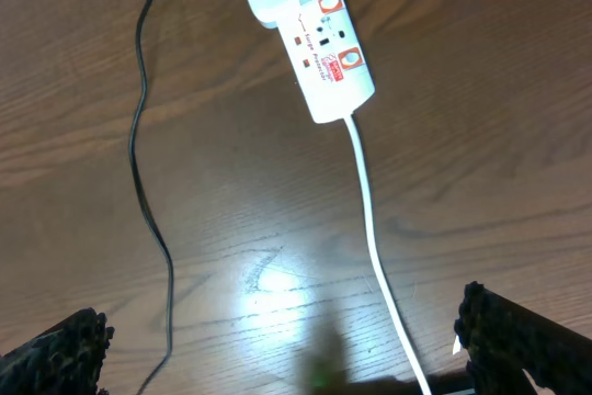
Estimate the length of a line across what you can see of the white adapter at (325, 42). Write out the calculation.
True span ≈ 6.3 cm
Endpoints: (292, 61), (352, 27)
Span in the image = √((352 - 292)² + (61 - 27)²) = 69 px
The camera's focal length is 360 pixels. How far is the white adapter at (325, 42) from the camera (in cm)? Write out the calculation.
Depth = focal length × true span / span in the image = 360 × 6.3 / 69 = 32.9 cm
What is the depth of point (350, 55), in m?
0.331
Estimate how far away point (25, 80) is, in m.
0.405
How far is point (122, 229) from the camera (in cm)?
42.5
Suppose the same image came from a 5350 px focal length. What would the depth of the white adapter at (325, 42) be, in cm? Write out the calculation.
Depth = focal length × true span / span in the image = 5350 × 6.3 / 69 = 488.5 cm
